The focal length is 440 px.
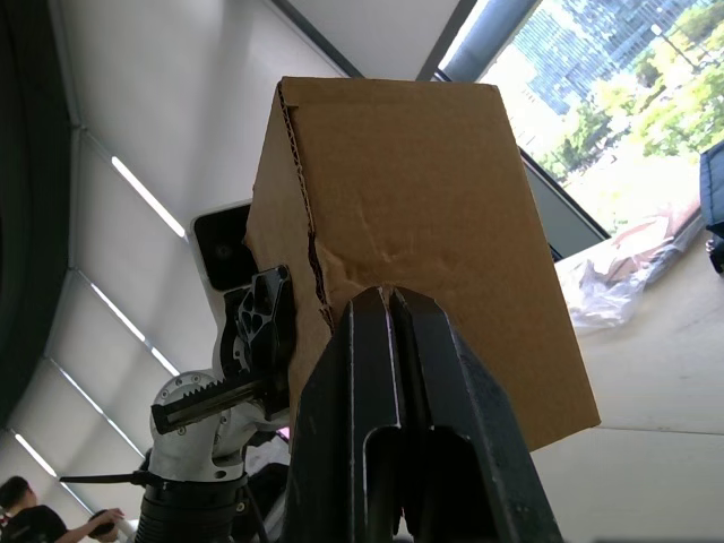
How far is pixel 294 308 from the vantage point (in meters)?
0.137

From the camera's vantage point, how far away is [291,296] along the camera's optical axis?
0.451ft

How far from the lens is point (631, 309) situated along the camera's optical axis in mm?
485

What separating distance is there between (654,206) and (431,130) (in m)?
0.587

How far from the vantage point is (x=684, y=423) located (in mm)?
312

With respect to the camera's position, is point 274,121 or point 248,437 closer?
point 274,121

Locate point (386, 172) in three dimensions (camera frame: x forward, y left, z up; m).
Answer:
(0.116, -0.006, 0.025)

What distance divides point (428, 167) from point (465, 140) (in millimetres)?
16

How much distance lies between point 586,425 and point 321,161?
0.099 meters

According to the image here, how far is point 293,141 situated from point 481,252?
0.057 m

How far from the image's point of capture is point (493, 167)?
12.7 cm

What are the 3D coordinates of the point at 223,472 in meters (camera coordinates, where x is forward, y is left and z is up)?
(0.276, 0.089, -0.128)

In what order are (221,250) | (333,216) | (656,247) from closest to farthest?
(333,216), (221,250), (656,247)

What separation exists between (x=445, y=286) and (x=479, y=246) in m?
0.016

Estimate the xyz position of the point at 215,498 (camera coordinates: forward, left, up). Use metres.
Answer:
(0.273, 0.093, -0.143)

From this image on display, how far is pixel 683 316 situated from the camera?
1.345ft

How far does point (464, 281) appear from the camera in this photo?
11.6 centimetres

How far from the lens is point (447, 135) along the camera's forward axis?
124mm

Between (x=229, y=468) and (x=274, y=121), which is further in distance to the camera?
(x=229, y=468)

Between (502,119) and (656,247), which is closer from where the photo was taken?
(502,119)

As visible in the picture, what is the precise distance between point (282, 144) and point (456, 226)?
5.1cm

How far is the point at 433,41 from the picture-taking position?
2.894 feet

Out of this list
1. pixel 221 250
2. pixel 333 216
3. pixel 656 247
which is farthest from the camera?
pixel 656 247
